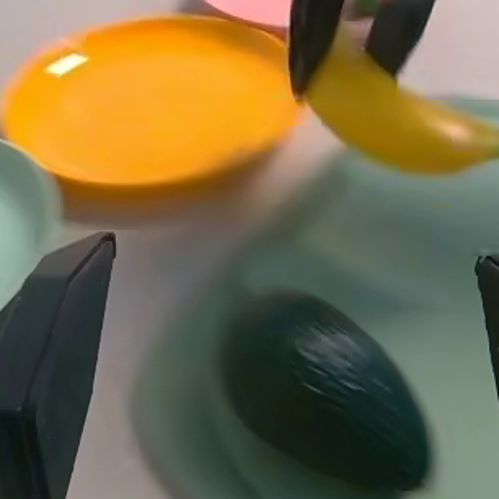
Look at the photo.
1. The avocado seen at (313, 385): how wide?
51mm
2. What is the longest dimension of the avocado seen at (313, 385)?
84mm
